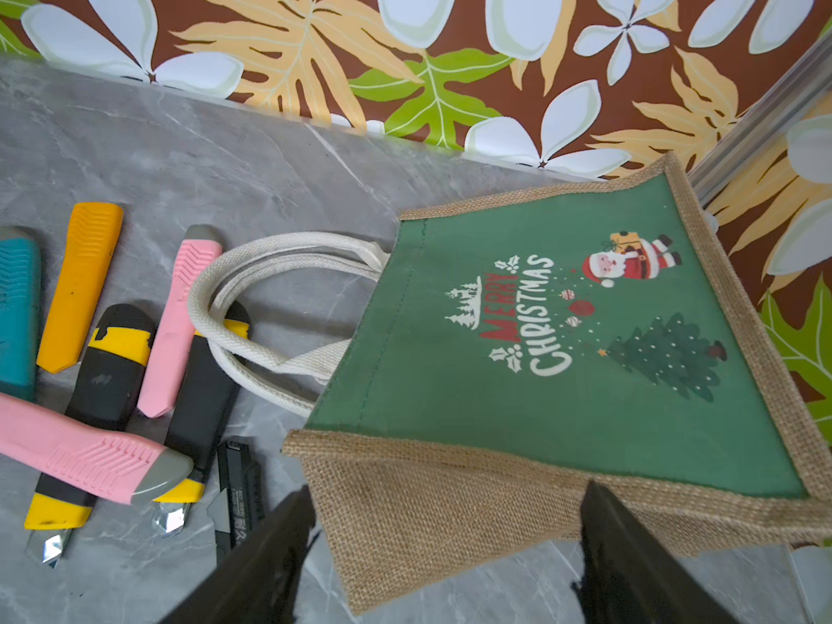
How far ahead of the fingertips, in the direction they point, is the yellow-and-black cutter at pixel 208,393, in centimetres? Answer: 14.2 cm.
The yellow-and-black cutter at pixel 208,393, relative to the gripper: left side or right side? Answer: Left.
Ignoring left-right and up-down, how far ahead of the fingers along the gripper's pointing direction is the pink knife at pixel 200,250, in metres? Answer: 0.233 m.
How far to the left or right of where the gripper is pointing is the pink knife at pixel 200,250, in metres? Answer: 0.212 m to the left.
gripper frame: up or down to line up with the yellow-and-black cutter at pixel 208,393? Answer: Down.
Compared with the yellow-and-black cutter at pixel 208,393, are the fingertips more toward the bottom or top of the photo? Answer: Bottom.
